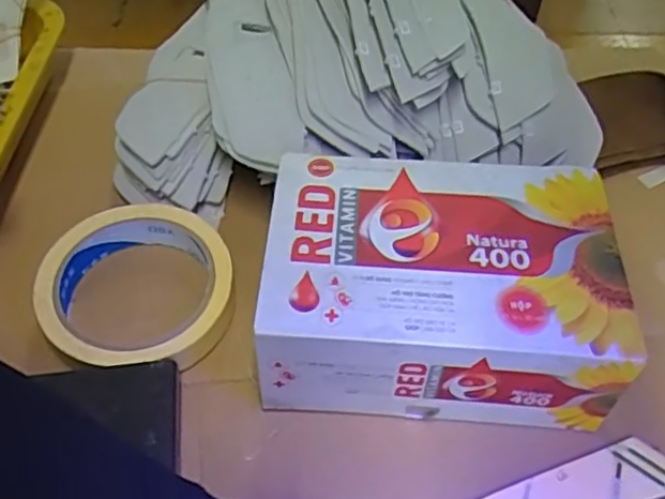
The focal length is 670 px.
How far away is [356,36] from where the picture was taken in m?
0.338

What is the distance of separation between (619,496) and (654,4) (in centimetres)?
173.1

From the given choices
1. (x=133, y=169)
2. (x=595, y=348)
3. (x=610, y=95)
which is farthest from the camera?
(x=610, y=95)

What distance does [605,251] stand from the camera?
0.299 metres

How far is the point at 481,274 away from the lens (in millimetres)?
291

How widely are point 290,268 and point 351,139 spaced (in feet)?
0.305

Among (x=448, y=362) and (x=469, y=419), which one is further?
(x=469, y=419)

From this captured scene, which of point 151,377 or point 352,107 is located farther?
point 352,107

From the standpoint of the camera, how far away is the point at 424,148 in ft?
1.192

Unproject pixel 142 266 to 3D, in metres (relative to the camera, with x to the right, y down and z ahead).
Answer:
(-0.105, 0.009, 0.367)

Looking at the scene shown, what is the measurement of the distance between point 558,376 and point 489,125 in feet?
0.515

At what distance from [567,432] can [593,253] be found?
8.3 cm

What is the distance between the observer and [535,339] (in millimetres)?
272

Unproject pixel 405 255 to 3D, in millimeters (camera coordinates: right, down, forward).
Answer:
(32, 3, 298)

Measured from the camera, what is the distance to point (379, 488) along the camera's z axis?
294mm

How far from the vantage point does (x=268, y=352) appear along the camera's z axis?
0.281 metres

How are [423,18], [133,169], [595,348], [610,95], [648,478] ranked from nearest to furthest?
[595,348] → [648,478] → [423,18] → [133,169] → [610,95]

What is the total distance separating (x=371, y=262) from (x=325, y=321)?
0.037 m

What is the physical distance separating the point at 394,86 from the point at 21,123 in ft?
0.742

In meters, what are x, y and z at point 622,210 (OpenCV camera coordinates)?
(0.172, -0.023, 0.403)

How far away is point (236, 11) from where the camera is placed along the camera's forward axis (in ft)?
1.282

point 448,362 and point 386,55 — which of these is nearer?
point 448,362

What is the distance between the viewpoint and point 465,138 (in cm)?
38.0
